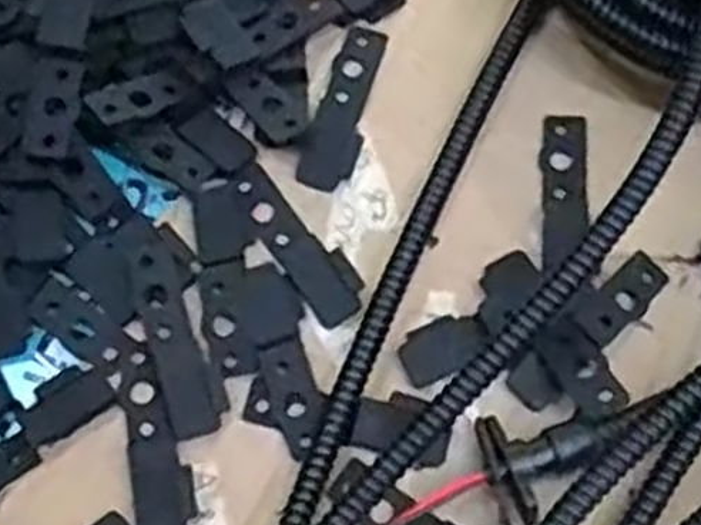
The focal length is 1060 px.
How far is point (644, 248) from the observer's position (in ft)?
0.935

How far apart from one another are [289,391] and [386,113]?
0.087 m

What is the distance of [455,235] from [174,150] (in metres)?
0.081

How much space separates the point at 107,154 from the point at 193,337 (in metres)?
0.057

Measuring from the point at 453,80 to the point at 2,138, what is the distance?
12.7 centimetres

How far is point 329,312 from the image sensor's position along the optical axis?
11.19 inches

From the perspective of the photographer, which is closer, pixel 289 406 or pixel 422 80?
pixel 289 406

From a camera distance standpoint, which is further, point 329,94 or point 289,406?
point 329,94

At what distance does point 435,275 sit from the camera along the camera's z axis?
286 millimetres

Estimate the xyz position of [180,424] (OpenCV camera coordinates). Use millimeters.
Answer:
(-43, 41, 271)

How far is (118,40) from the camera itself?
300 mm

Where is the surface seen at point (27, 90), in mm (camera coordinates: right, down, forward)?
(-87, -46, 289)

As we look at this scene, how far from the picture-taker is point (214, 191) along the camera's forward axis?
0.294 m

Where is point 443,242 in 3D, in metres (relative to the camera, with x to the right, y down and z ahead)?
(0.026, -0.005, 0.289)

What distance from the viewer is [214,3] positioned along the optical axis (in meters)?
0.308

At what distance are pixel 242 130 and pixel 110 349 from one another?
7.1 cm

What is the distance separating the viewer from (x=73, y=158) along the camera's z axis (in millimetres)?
289

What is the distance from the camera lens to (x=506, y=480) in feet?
0.836

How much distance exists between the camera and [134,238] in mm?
287

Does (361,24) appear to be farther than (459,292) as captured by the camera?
Yes

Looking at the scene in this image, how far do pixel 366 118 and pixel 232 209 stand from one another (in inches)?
1.86
